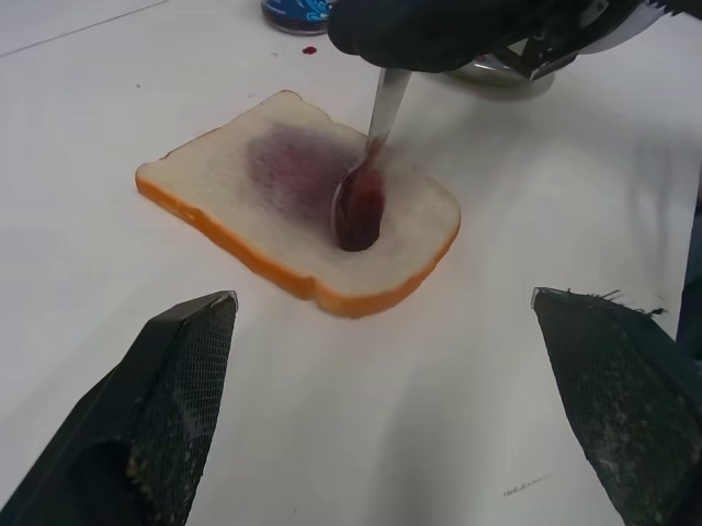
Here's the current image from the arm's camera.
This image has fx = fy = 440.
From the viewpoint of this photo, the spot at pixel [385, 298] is 18 cm away.
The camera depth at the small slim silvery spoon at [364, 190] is 18 cm.
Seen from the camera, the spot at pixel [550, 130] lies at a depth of 30 cm.
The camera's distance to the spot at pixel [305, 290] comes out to 18 cm.
